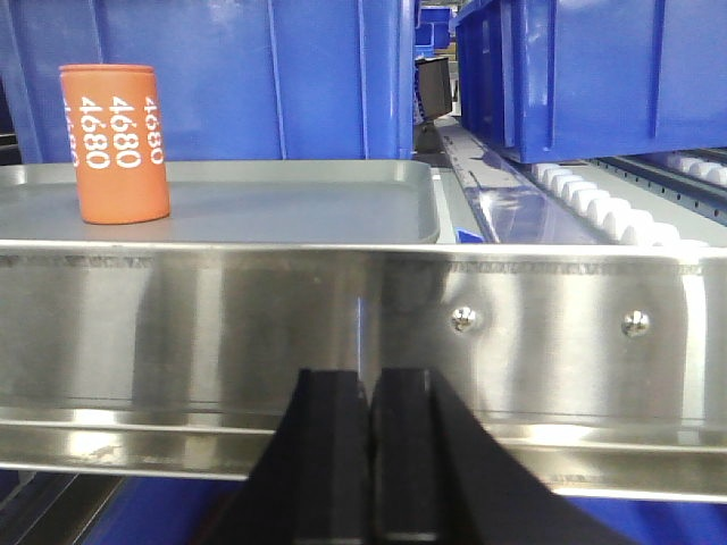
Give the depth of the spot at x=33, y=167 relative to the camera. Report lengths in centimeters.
46 centimeters
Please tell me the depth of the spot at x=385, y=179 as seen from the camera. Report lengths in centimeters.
43 centimeters
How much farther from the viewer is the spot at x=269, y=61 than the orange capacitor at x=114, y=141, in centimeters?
15 centimeters
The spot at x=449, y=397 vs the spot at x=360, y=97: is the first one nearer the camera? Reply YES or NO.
YES
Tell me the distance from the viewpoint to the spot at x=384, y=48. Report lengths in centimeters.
43 centimeters
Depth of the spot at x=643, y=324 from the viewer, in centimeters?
20 centimeters
